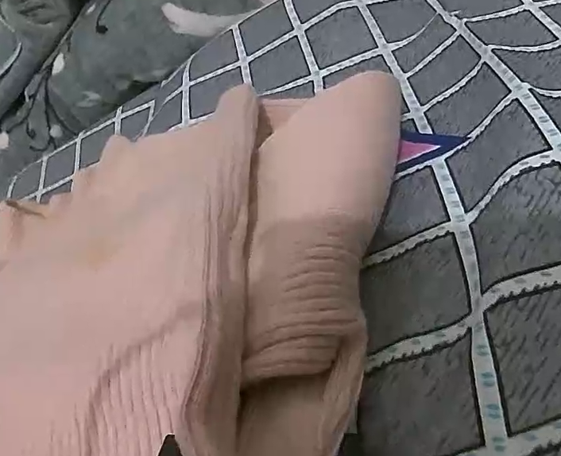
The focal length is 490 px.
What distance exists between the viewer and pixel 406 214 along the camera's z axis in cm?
16.2

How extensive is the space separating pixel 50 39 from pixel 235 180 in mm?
350

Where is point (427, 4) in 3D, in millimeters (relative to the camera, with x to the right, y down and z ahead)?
(87, -138, 266)

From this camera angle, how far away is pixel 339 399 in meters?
0.112

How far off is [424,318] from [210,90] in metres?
0.228

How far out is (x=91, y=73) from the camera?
38.7 cm

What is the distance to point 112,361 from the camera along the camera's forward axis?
14.4cm

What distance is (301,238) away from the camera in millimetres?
140

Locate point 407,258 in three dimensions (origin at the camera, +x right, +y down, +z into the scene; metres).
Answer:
(0.038, 0.008, 0.146)

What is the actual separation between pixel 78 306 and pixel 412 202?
0.131m

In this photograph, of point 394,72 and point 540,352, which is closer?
point 540,352

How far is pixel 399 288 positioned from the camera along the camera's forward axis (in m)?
0.138

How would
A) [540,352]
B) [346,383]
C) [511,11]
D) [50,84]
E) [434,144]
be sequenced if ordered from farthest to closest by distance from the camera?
[50,84] > [511,11] > [434,144] > [346,383] > [540,352]

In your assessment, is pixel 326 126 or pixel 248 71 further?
pixel 248 71

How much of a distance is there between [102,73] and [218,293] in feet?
1.069

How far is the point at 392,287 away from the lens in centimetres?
14.0

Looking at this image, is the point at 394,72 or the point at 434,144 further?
the point at 394,72

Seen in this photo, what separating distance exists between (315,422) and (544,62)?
0.549 ft

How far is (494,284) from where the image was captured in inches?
4.63

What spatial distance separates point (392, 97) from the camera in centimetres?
19.0

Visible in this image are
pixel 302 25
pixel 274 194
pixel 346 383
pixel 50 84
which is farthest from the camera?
pixel 50 84

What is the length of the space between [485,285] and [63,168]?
1.172 feet

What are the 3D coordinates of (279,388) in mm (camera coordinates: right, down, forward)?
(0, 39, 117)
